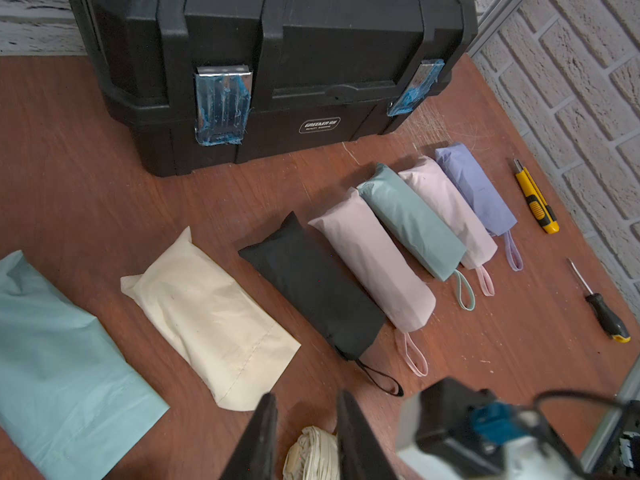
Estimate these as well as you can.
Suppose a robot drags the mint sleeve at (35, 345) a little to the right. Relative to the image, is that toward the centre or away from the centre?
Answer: toward the centre
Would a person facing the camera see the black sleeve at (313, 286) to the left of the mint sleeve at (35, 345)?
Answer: yes
